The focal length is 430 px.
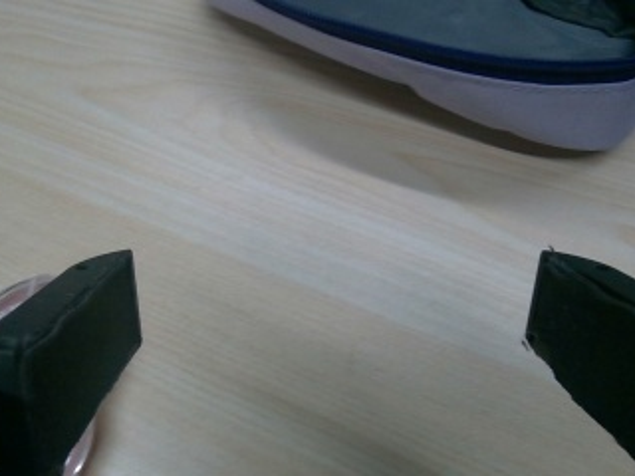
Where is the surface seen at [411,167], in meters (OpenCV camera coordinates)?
(0.039, -0.029, 0.181)

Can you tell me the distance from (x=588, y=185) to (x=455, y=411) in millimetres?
106

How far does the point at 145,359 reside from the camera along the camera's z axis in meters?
0.145

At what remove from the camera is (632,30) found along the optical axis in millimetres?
205

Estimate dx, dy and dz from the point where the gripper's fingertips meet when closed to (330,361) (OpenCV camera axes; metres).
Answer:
(0.001, 0.035, 0.032)

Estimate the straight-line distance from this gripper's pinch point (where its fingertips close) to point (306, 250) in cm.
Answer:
5.2

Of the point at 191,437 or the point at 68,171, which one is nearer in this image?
the point at 191,437

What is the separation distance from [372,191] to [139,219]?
9.5 centimetres

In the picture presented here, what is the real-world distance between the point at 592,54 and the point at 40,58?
0.272 m

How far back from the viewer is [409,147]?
0.186 m

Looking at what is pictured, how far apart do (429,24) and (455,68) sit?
3.06 inches

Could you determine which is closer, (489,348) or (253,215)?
(489,348)

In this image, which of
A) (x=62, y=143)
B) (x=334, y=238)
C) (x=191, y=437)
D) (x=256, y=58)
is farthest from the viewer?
(x=256, y=58)

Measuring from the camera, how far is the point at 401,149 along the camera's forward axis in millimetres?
186

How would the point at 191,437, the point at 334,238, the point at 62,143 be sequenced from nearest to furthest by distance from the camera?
the point at 191,437 → the point at 334,238 → the point at 62,143

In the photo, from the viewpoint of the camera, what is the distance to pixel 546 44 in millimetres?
201

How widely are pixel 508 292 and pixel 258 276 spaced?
8.9 centimetres

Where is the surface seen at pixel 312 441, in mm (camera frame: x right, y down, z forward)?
(-2, 63, 133)

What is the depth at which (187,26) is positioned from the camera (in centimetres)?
23.0

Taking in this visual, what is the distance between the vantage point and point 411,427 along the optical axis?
134 mm

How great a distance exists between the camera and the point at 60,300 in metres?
0.068

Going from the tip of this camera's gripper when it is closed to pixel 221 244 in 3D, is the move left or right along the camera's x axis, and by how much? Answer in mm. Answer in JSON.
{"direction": "left", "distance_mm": 40}

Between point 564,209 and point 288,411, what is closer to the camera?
point 288,411

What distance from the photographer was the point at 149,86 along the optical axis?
8.22 inches

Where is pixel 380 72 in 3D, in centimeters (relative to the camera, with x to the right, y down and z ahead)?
(2.4, -6.5, 17.1)

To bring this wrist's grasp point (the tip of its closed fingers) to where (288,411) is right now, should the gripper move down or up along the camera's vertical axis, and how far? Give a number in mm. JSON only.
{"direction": "down", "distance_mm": 49}
